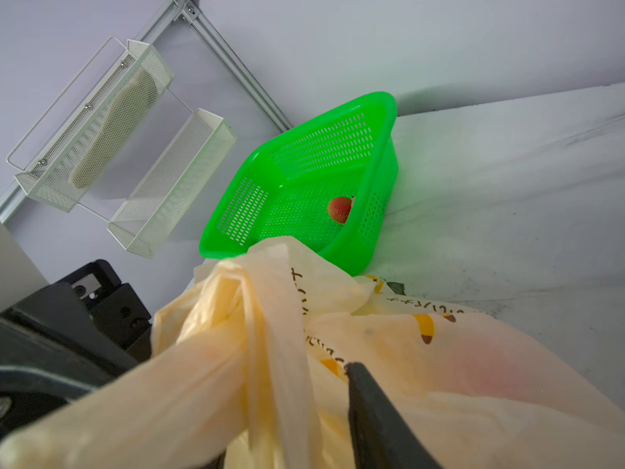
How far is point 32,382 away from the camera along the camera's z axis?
0.247ft

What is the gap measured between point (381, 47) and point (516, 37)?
0.561ft

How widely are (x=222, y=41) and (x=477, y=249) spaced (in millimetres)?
690

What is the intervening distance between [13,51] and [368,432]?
77.2 centimetres

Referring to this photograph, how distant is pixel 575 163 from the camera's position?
27.4 cm

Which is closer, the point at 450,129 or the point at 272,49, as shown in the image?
the point at 450,129

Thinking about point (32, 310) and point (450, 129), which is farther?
point (450, 129)

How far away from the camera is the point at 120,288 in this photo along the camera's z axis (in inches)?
5.80

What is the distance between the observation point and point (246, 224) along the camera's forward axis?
0.570 metres

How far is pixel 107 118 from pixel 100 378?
524 millimetres

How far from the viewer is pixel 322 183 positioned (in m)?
0.516

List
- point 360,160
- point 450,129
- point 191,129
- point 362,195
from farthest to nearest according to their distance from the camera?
1. point 191,129
2. point 360,160
3. point 450,129
4. point 362,195

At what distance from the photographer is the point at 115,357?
0.080 meters

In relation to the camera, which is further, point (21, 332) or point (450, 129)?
point (450, 129)

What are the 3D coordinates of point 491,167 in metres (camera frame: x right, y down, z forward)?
(0.202, -0.072, 0.322)

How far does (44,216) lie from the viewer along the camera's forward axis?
50.0cm

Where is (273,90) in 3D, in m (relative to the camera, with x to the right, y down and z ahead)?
(-0.106, -0.359, 0.679)

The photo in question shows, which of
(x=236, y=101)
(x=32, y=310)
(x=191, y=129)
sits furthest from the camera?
(x=236, y=101)

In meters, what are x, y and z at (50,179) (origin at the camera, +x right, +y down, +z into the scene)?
(-0.447, -0.088, 0.400)

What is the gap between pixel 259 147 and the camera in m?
0.565

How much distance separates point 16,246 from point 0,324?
0.124ft

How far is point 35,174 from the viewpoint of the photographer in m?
0.470

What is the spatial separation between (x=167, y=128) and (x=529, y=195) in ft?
2.229
